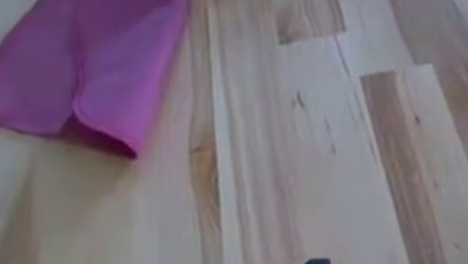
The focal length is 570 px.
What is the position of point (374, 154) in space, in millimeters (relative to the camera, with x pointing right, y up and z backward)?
(75, -11, -298)

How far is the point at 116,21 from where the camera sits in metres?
0.405

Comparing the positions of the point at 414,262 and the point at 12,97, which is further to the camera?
the point at 12,97

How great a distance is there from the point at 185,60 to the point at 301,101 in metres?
0.085

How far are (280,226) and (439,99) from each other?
0.115 meters

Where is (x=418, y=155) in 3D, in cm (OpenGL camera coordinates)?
(9.7, -1.2, -29.0)

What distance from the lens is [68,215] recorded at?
32.4 centimetres

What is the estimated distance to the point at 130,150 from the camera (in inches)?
13.44

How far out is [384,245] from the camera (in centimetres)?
26.4

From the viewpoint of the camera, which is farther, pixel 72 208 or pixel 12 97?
pixel 12 97

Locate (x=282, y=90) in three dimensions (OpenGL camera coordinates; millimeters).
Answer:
(30, 24, -343)

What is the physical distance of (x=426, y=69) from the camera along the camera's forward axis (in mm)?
325

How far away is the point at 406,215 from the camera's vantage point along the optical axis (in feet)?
0.885

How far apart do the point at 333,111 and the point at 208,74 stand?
3.36 inches

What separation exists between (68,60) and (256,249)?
0.189m

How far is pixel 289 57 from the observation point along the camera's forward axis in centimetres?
35.8

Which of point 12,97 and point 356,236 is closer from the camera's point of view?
point 356,236

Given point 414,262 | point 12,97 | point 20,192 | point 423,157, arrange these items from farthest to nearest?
point 12,97 > point 20,192 > point 423,157 > point 414,262

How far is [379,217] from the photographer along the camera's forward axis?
273 millimetres

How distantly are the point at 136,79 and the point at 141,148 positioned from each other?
0.153 feet

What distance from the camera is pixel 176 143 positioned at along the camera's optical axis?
0.337m

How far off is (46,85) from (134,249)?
5.42 inches

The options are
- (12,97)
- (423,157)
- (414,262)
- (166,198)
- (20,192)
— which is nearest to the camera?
(414,262)
